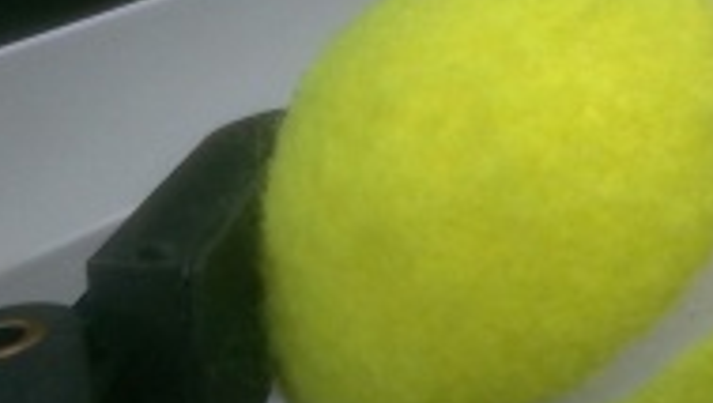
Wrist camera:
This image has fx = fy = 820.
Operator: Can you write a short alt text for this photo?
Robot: A close-up of a bright yellow tennis ball beside a dark, angular part, with a pale grey surface behind.
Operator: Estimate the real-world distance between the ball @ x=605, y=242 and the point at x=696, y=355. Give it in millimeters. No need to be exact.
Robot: Straight line: 11 mm.
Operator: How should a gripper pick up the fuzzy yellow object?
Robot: Close on opposite sides of its middle with a steady, moderate squeeze so it doesn't roll or slip away.
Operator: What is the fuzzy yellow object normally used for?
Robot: It is normally hit back and forth with rackets in a game of tennis.
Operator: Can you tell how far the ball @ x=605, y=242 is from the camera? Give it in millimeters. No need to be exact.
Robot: It's roughly 60 mm from the lens.
